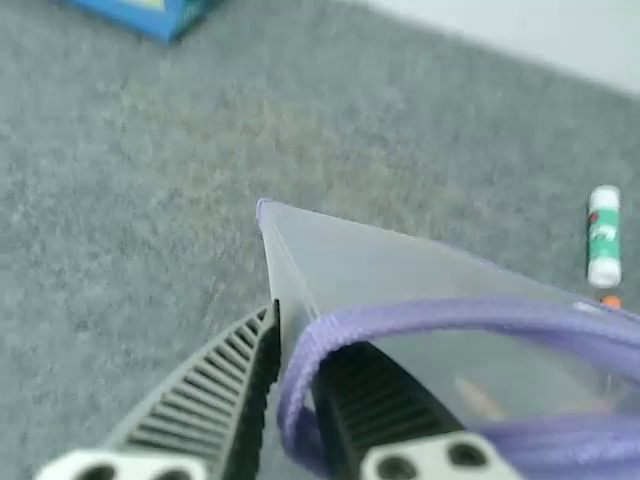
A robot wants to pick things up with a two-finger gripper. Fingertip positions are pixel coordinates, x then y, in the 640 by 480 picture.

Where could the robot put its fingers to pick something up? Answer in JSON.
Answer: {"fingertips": [[574, 225], [625, 242]]}

